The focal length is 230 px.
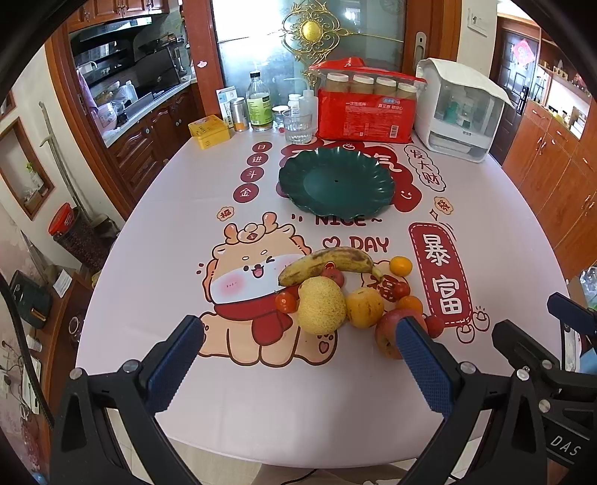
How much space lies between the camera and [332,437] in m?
0.21

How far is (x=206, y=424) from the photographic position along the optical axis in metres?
0.22

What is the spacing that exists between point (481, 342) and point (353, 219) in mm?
321

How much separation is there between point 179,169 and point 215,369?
1.751ft

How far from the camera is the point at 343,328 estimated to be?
0.30 metres

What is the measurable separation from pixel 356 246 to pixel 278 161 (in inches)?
12.00

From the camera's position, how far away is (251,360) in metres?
0.28

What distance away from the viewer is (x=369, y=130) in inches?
21.66

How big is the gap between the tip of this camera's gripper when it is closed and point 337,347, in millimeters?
184

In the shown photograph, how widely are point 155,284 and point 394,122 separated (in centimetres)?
69.0

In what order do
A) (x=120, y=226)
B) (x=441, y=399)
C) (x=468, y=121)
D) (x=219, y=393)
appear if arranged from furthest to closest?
(x=120, y=226) → (x=468, y=121) → (x=219, y=393) → (x=441, y=399)

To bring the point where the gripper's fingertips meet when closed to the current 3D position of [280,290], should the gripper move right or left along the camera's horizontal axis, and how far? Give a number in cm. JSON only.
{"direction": "left", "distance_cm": 2.4}

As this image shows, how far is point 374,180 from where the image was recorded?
456 millimetres

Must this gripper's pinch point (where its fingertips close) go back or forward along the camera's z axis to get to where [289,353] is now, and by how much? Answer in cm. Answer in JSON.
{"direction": "forward", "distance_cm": 15.1}

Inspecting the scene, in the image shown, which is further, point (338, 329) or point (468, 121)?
point (468, 121)

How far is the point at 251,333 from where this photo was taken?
0.30 m

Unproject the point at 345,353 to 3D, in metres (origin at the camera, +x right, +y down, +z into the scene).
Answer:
(0.063, 0.132, 0.277)

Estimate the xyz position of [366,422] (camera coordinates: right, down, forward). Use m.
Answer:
(0.087, 0.212, 0.220)

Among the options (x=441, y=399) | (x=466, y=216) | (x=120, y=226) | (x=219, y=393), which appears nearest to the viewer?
(x=441, y=399)

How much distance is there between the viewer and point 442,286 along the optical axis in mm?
321

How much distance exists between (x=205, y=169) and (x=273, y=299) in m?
0.41

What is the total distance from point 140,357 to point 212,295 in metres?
0.16

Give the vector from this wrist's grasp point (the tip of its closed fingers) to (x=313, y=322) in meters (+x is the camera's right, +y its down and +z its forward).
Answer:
(0.019, 0.043, 0.121)

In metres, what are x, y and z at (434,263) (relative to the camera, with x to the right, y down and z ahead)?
(0.238, 0.018, 0.348)

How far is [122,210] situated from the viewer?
107.1cm

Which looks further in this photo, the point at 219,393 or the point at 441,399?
the point at 219,393

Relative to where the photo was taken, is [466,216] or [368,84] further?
[368,84]
